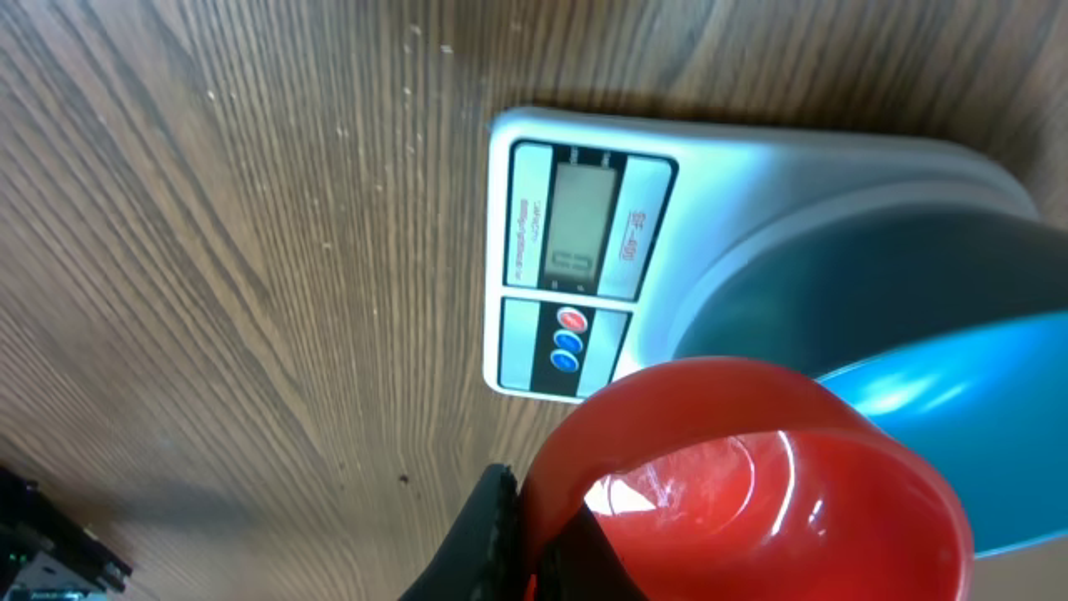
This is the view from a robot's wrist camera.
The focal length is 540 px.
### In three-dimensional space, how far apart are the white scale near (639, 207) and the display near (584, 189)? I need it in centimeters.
About 2.1 centimeters

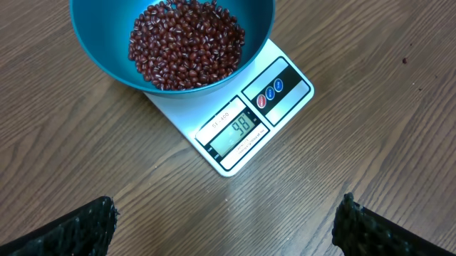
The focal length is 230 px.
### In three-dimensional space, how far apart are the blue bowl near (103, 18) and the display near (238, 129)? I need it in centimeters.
About 17.0 centimeters

